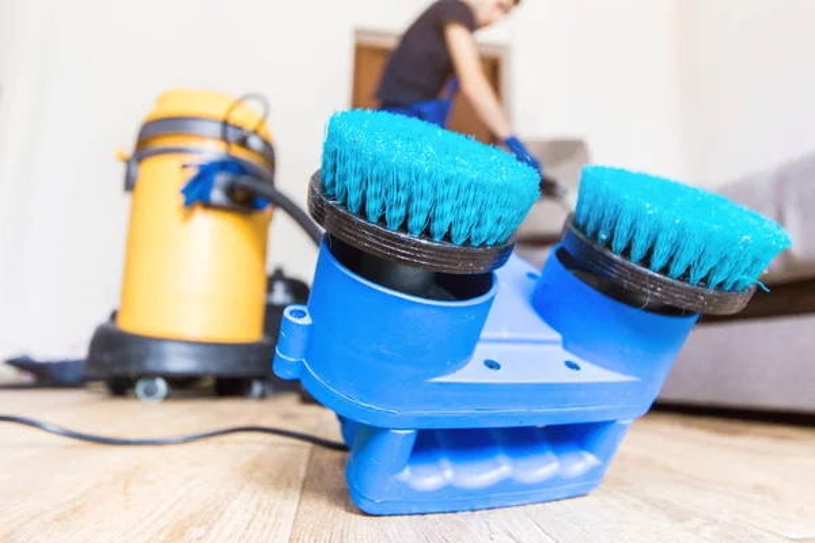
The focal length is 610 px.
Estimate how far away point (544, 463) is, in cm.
41.0
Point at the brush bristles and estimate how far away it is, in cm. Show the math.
Position in the image: (424, 178)
Edge pixels: (323, 148), (530, 208)
Apparent size = √((530 - 323)² + (208 - 148)²) = 216 px
True size ≈ 12.3 cm
Distance from the camera = focal length · true size / apparent size = 610 · 12.3 / 216 = 34.7 cm
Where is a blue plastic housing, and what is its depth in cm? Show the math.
Position in the image: (478, 386)
Edge pixels: (275, 369), (662, 382)
Apparent size = √((662 - 275)² + (382 - 369)²) = 387 px
True size ≈ 24.6 cm
Distance from the camera = focal length · true size / apparent size = 610 · 24.6 / 387 = 38.8 cm
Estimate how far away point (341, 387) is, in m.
0.364
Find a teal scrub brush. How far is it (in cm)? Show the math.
Position in the image: (671, 239)
Edge pixels: (576, 212), (766, 266)
Apparent size = √((766 - 576)² + (266 - 212)²) = 198 px
True size ≈ 12.8 cm
Distance from the camera = focal length · true size / apparent size = 610 · 12.8 / 198 = 39.4 cm
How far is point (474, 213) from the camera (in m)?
0.353
